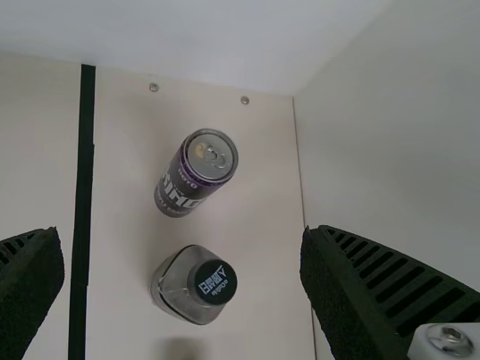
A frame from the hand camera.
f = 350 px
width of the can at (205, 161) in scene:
53 mm
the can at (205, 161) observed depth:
328 mm
